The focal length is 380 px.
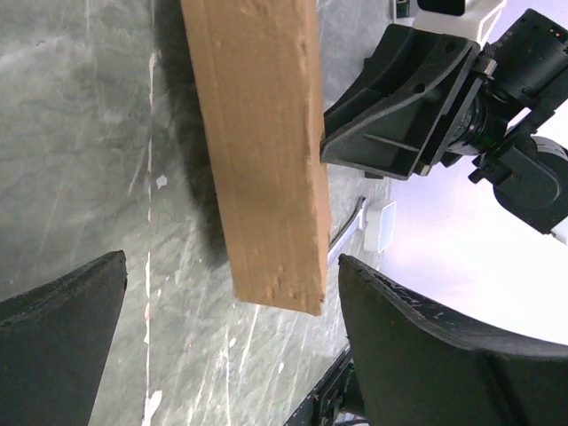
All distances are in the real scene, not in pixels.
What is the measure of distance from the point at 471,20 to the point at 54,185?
282mm

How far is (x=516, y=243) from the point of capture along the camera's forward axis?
2.287 feet

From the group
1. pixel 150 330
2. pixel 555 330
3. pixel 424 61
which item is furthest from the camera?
pixel 555 330

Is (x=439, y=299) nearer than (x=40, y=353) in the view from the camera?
No

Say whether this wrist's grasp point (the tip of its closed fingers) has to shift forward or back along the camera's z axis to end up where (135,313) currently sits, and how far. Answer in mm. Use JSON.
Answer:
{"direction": "forward", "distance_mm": 42}

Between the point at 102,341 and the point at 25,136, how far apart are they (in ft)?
0.259

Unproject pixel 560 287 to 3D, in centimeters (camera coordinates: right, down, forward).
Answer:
(45.7, 12.3, 67.8)

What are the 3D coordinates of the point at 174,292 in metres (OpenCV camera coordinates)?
(-0.063, 0.046, 0.215)

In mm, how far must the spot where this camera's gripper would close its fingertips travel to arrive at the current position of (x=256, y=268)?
79

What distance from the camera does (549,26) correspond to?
0.302 m

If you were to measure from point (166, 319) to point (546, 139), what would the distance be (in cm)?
36.1

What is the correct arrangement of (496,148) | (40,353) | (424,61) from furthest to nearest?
(496,148)
(424,61)
(40,353)

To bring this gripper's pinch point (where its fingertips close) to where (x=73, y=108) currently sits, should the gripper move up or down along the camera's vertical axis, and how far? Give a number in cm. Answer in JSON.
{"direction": "up", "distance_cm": 6.0}

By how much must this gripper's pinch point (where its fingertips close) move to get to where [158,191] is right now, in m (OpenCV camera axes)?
(-0.045, -0.030, 0.046)

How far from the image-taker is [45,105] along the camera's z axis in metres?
0.136

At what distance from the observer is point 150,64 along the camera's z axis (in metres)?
0.179

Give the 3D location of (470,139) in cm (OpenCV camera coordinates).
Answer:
(15.4, -6.1, 33.3)

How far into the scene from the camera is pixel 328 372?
50.6 centimetres

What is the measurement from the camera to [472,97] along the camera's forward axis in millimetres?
281

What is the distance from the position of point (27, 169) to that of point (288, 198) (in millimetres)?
120

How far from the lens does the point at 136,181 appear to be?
0.179 m

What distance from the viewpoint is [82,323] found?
0.104 metres

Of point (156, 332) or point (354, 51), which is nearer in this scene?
point (156, 332)

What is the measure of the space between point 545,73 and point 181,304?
318mm

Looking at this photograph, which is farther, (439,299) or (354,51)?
(439,299)

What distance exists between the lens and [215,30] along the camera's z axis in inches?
6.72

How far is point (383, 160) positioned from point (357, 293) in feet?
0.588
